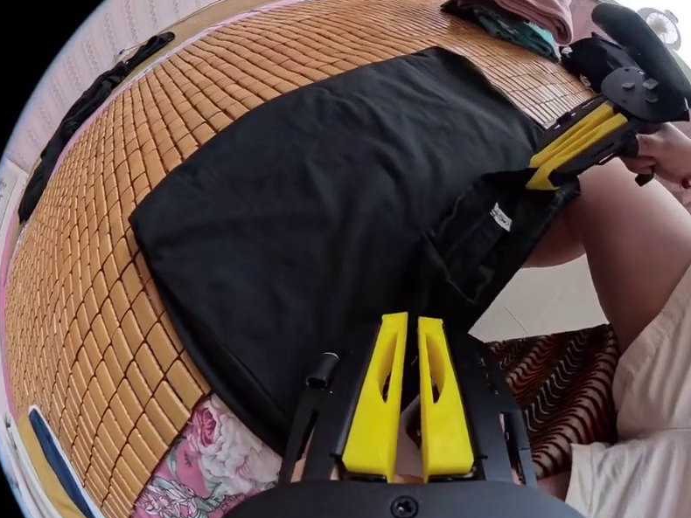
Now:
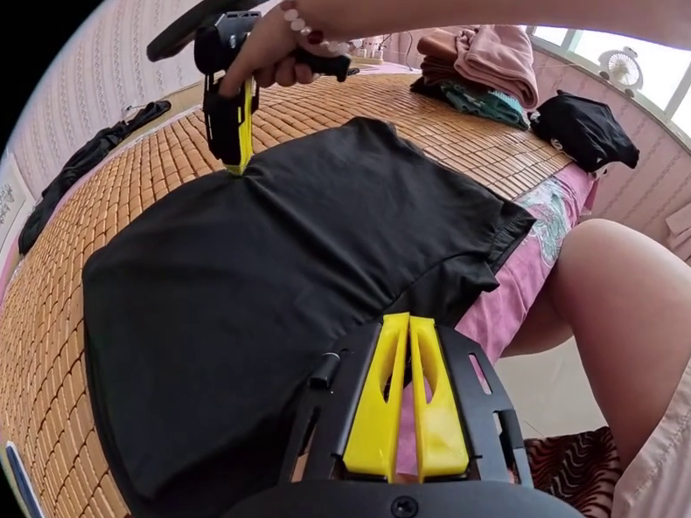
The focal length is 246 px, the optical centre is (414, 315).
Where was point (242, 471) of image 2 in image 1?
[341, 309]
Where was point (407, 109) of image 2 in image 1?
[441, 29]
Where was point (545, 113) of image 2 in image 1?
[577, 50]
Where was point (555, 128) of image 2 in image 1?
[585, 66]
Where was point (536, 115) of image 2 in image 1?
[568, 51]
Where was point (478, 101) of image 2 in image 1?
[511, 29]
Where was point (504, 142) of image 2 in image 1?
[535, 71]
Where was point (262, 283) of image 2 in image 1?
[348, 164]
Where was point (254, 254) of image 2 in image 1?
[334, 142]
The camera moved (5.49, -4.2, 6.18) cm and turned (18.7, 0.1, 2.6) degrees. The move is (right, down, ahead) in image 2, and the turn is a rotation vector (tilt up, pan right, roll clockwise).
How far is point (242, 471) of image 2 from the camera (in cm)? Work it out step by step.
Same point in image 1: (341, 309)
Lens distortion: too large to triangulate
Estimated depth ≈ 11.6 cm
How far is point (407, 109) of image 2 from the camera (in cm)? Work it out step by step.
Same point in image 1: (441, 29)
Lens distortion: too large to triangulate
Estimated depth ≈ 48.2 cm
